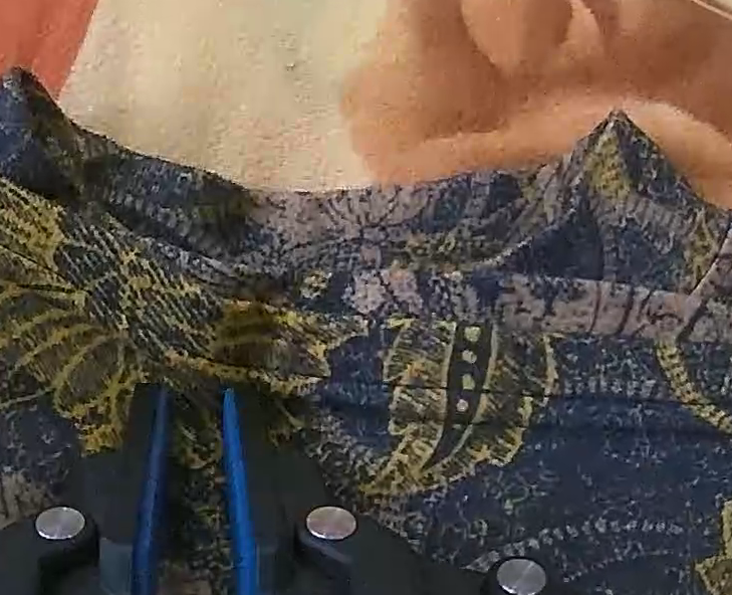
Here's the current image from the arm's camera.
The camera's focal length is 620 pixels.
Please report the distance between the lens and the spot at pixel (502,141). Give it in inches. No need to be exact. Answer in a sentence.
Seen from the camera, the spot at pixel (502,141) lies at a depth of 6 in.
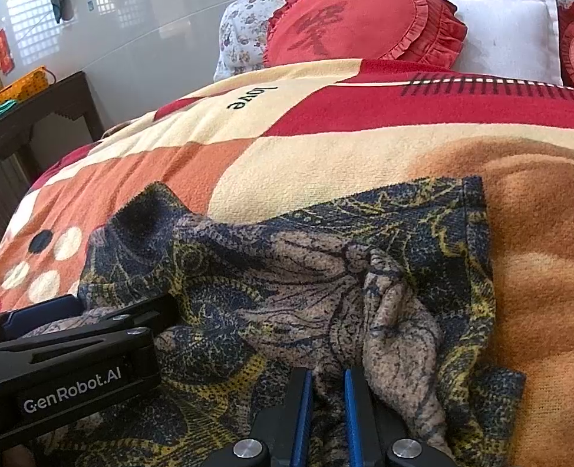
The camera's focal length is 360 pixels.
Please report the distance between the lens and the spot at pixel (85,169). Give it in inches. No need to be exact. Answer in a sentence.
Seen from the camera, the spot at pixel (85,169) lies at a depth of 13 in.
